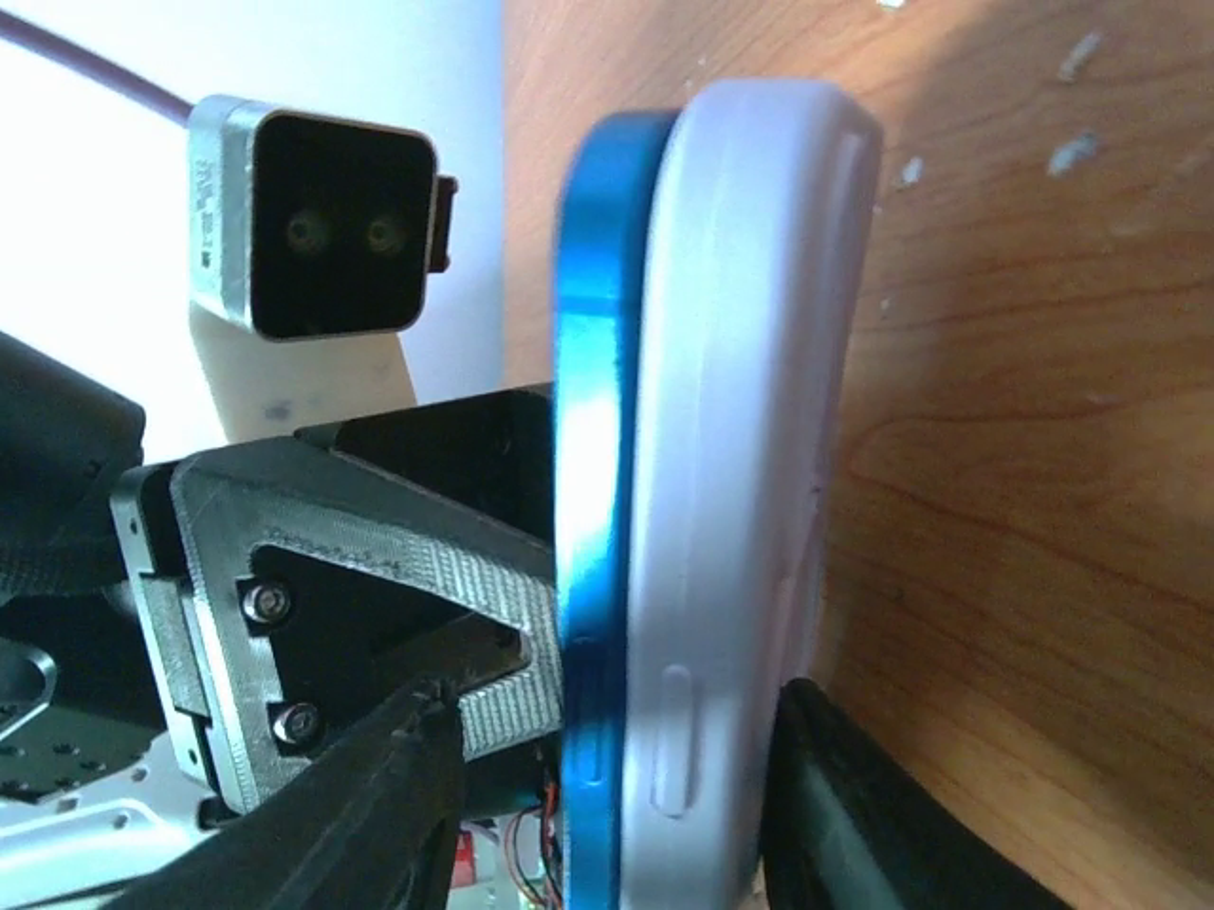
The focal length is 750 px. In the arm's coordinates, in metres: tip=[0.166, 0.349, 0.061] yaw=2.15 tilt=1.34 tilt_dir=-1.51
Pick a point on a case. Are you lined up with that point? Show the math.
Case: at (740, 436)
Going straight down, the gripper lands at: (972, 670)
Error right in the picture ≈ 0.035 m, after correcting for the viewing angle (in raw pixels, the point is left of the landing spot)
Error up in the picture ≈ 0.033 m
Picture right, in the arm's axes = (cos(yaw), sin(yaw)) = (cos(2.15), sin(2.15)) = (-0.547, 0.837)
Picture up, in the arm's axes = (-sin(yaw), cos(yaw)) = (-0.837, -0.547)
Move = error right × picture right + error up × picture up = 0.035 × (-0.547, 0.837) + 0.033 × (-0.837, -0.547) = (-0.047, 0.011) m
Target = tip + move = (0.166, 0.349) + (-0.047, 0.011) = (0.119, 0.360) m
Distance to move = √((-0.047)² + 0.011²) = 0.048 m
Lined up (within 0.02 m)? 0.048 ≥ 0.02, so no
